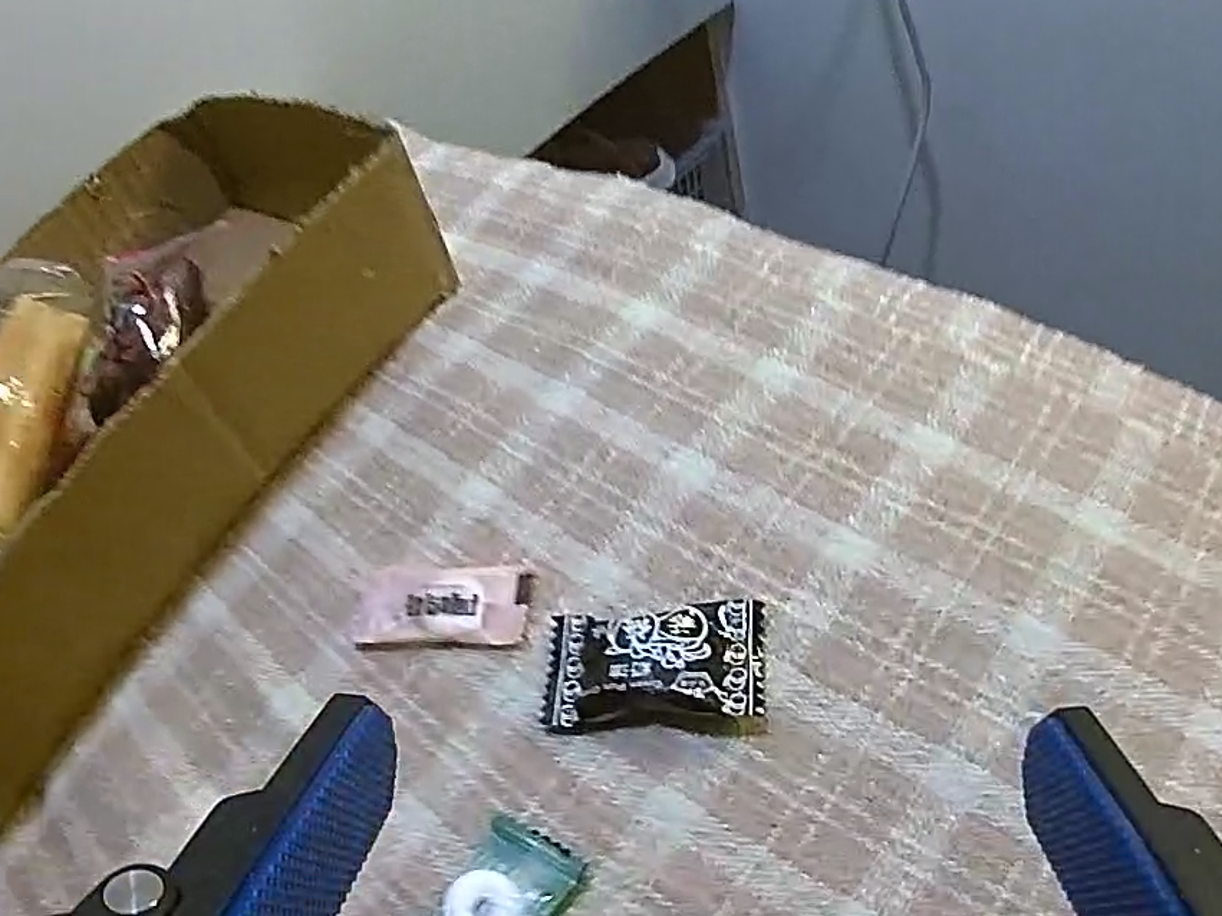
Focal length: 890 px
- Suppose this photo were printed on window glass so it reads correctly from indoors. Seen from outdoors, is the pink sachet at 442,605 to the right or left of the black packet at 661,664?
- right
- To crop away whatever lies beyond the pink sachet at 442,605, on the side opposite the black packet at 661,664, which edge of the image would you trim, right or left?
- left
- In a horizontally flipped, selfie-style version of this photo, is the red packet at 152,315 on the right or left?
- right
